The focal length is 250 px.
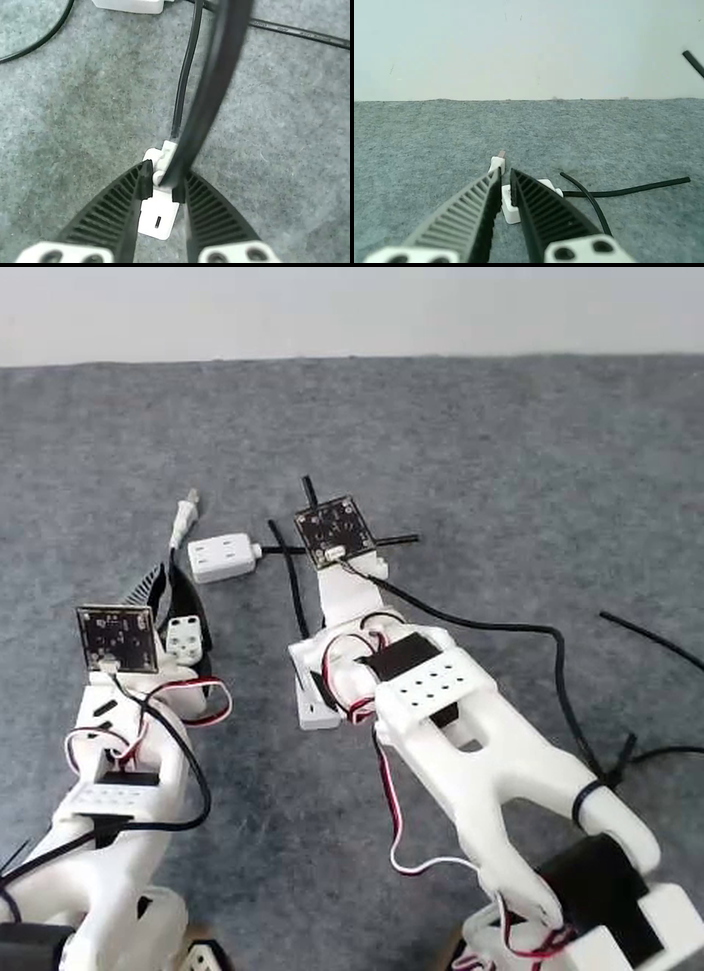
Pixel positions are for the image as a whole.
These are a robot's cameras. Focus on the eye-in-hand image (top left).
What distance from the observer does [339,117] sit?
15.4 cm

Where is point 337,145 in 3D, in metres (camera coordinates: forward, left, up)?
(0.154, -0.102, -0.011)

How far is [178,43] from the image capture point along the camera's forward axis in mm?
166

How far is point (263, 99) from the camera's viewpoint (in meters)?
0.159

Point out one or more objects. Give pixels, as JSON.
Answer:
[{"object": "white plug", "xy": [166, 153]}]

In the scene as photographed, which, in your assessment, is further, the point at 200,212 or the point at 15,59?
the point at 15,59

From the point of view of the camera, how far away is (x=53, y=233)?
169mm

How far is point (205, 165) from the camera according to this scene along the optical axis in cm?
16.1

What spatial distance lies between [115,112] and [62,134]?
40 mm

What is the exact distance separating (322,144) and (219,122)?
64mm

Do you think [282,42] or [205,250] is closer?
[205,250]

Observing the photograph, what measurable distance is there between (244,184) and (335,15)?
0.121 m

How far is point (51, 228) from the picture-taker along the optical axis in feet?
0.554

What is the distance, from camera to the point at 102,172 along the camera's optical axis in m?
0.167

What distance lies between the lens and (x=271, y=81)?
15.9 cm

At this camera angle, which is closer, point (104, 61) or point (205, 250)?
point (205, 250)

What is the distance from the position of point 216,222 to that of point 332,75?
0.126 m

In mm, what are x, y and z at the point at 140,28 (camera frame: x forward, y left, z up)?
(168, 21, 68)
